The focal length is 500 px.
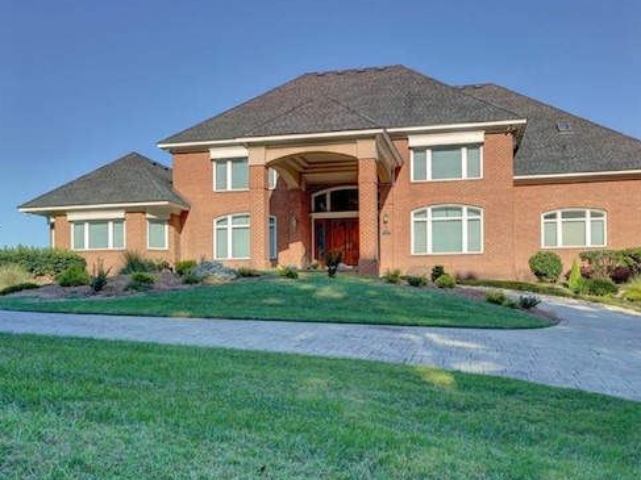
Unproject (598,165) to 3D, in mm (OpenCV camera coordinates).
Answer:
(11949, -3236, 20570)

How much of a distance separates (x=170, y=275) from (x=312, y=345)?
10944 mm

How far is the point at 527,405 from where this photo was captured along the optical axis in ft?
15.8

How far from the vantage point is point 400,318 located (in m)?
10.7

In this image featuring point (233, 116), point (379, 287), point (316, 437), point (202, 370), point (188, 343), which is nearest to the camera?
point (316, 437)

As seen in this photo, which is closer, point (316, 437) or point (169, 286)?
point (316, 437)

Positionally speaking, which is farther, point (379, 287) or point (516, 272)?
point (516, 272)

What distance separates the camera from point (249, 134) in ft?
60.4

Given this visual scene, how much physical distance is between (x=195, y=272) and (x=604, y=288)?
14.6 m

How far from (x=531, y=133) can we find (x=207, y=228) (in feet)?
54.2

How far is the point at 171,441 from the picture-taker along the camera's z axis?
9.89 ft

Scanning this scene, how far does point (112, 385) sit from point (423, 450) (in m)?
2.65

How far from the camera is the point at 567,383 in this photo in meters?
6.09

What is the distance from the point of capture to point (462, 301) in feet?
42.0

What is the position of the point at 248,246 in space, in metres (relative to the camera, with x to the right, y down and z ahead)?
(-3.33, 0.30, 23.51)

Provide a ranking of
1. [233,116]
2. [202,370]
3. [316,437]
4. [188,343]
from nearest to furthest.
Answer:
[316,437], [202,370], [188,343], [233,116]

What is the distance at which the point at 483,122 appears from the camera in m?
19.8

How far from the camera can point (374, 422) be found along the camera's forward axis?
12.5 feet

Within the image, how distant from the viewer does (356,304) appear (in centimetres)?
1196

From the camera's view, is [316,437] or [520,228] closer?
[316,437]

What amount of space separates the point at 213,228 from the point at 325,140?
8.68m

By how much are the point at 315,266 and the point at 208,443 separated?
2002 cm

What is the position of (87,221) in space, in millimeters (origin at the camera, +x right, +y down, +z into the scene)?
(-11129, -891, 24875)
